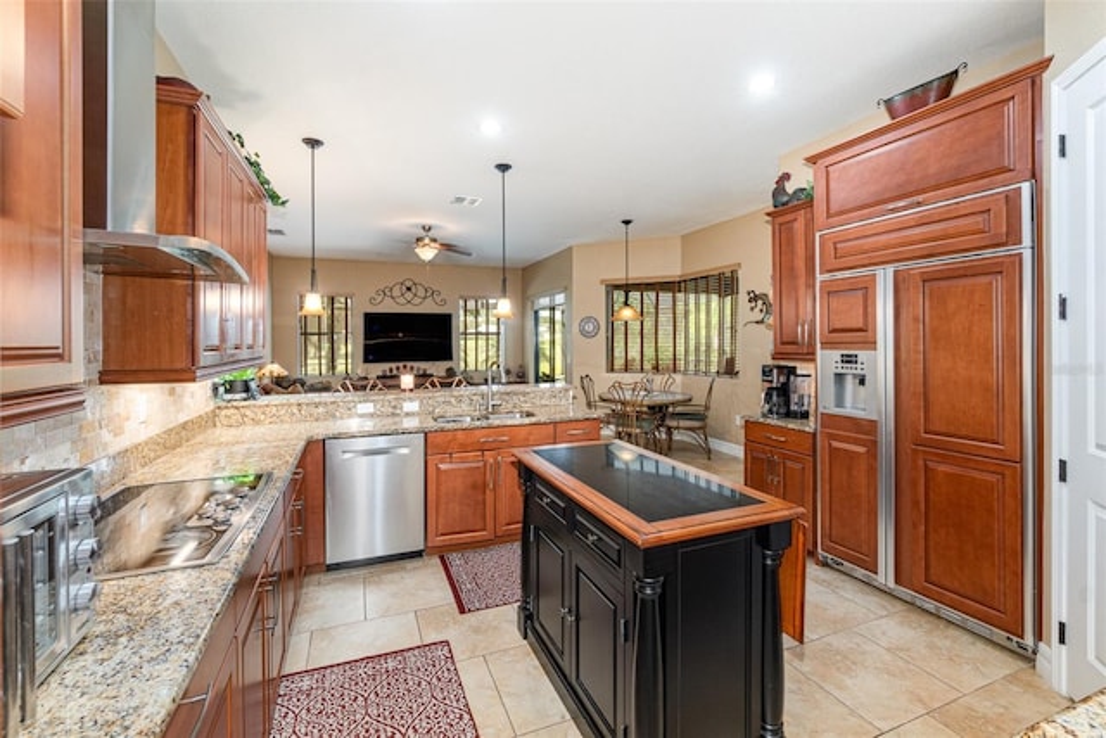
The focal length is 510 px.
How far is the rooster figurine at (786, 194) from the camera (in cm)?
371.7
